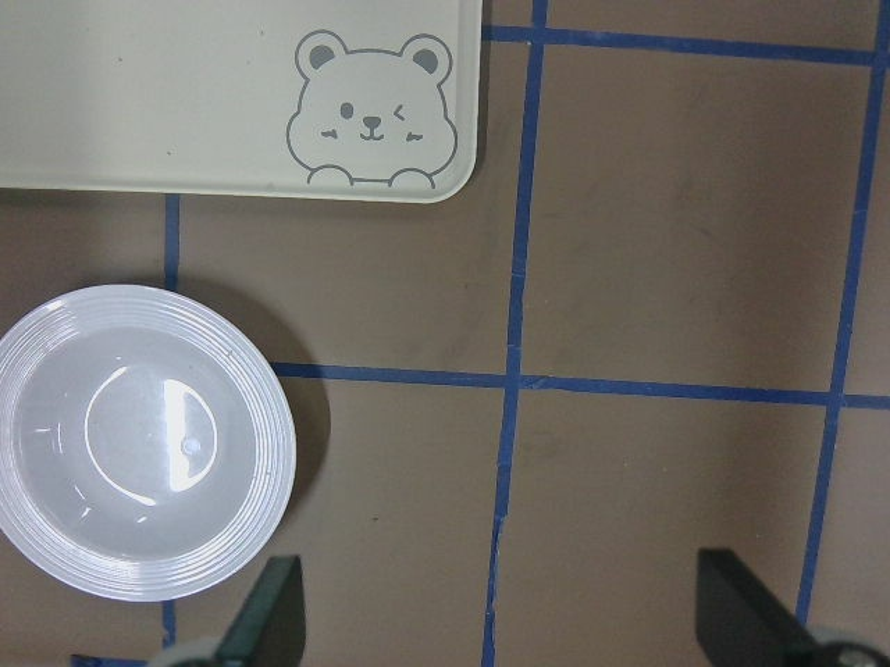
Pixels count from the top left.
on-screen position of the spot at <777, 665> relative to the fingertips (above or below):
Below
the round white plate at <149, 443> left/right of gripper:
Left
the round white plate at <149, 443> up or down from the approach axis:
Down
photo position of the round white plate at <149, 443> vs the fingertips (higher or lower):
Higher
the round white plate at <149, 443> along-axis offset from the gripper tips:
0.302 m
